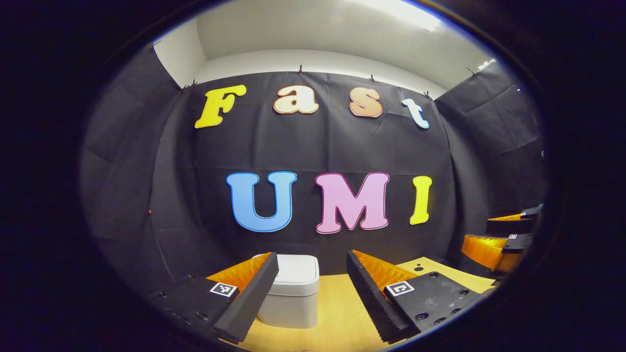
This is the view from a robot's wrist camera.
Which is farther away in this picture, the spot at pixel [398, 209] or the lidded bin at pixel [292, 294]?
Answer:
spot at pixel [398, 209]
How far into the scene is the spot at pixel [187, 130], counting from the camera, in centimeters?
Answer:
67.0
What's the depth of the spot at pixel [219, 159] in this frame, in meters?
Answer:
0.671
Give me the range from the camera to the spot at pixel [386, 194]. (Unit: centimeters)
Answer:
69.1
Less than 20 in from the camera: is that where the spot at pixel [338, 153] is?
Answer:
no
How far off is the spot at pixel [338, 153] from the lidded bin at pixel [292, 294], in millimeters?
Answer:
629
